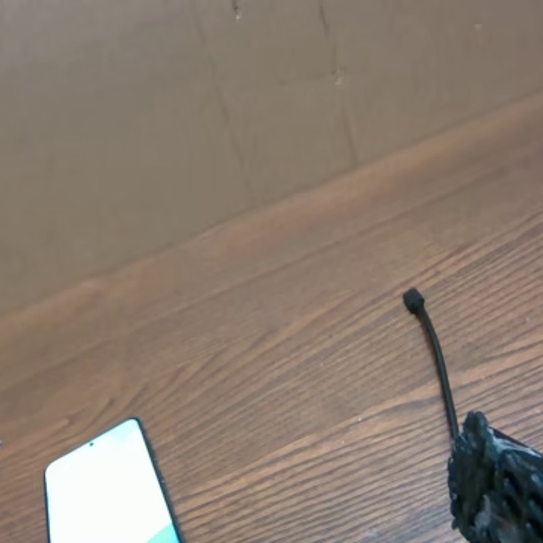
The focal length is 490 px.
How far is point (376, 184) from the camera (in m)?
0.582
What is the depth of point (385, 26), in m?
0.590
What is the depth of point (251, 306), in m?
0.448
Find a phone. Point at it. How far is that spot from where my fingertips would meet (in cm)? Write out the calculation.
Where the fingertips would meet: pixel (222, 446), depth: about 9.5 cm
Phone: pixel (107, 503), depth: about 30.0 cm
Forward = object depth - fingertip depth = 30.0 - 9.5 = 20.5 cm
Right of the fingertips: about -7.3 cm
Down from the fingertips: about 10.8 cm
Total distance = sqrt(forward^2 + right^2 + down^2) = sqrt(20.5^2 + (-7.3)^2 + 10.8^2) = 24.3 cm
